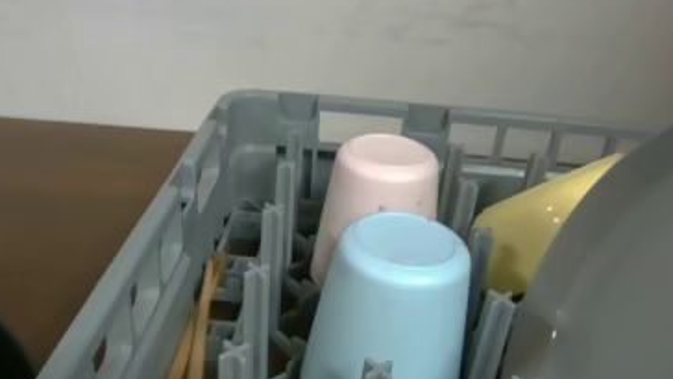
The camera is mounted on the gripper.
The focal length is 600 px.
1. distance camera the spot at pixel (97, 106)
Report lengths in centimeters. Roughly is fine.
Approximately 62 centimeters.
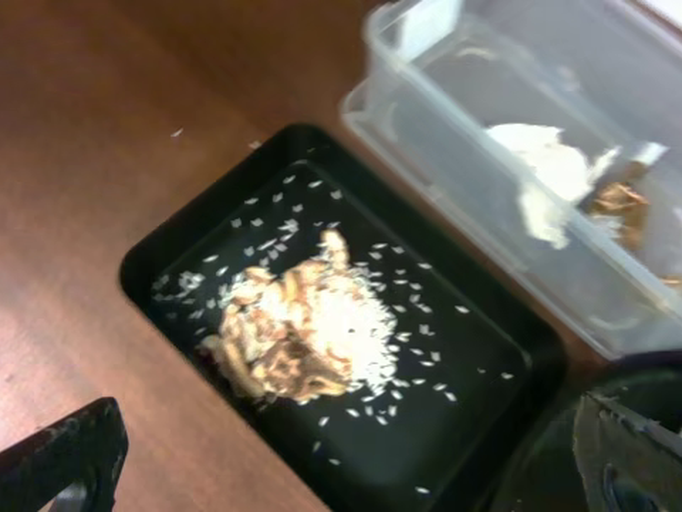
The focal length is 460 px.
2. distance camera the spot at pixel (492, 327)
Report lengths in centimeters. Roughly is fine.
Approximately 36 centimeters.
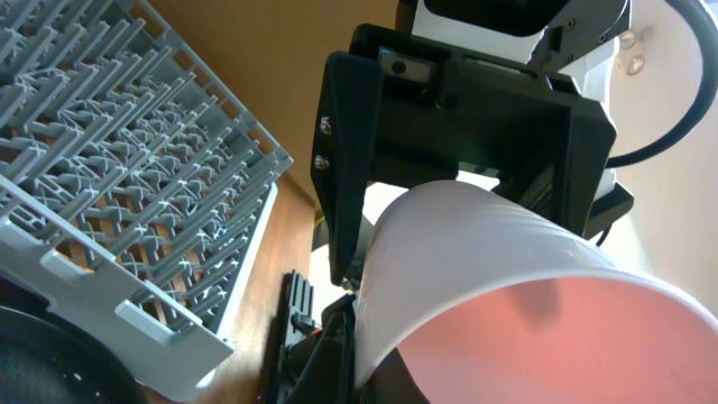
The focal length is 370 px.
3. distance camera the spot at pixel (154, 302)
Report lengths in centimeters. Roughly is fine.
Approximately 34 centimeters.
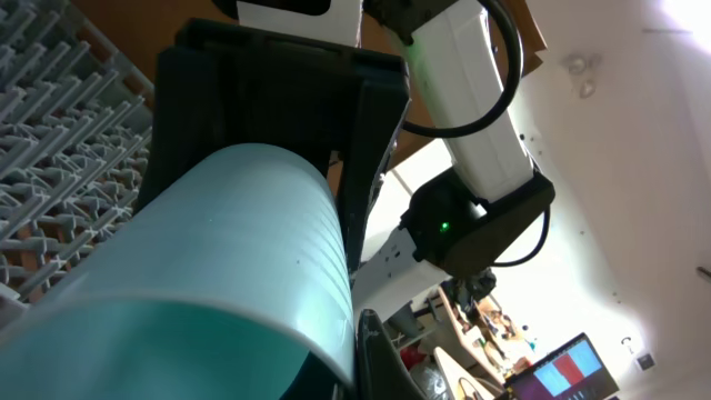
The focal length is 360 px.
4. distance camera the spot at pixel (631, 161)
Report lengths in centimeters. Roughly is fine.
Approximately 297 centimeters.
